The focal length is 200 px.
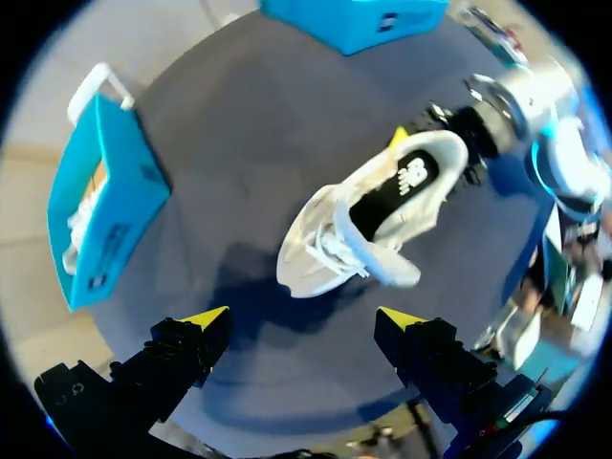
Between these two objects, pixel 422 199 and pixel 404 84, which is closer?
pixel 422 199

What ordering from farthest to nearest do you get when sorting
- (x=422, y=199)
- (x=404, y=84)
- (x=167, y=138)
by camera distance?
(x=167, y=138)
(x=404, y=84)
(x=422, y=199)

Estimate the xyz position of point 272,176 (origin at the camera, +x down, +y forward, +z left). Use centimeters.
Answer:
(-8.4, 28.6, 4.7)

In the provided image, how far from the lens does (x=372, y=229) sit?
0.26 metres

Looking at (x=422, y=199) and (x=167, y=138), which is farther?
(x=167, y=138)

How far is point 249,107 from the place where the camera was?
0.925 feet

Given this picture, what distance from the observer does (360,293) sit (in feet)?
0.95

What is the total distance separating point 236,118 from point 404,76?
32.6 centimetres

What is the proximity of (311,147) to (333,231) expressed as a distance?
14.7cm

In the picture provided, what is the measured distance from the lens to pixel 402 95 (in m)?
0.27

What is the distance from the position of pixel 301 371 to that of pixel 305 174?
33.1cm

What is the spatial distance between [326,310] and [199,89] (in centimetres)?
46.9

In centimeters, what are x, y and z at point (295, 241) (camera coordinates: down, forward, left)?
(0.9, 23.4, 1.0)

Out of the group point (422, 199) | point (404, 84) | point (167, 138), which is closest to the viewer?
point (422, 199)

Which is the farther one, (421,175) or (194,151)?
(194,151)

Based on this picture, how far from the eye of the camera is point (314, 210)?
0.24 m

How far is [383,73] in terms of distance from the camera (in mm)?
267

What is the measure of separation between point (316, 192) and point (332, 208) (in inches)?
2.52

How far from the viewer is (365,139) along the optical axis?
27.7cm

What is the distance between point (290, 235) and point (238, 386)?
33.6cm

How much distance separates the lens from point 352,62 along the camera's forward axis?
26.9 centimetres

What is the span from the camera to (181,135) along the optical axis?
0.29m

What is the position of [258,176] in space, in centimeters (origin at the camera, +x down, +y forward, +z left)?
(-8.5, 28.7, 6.8)
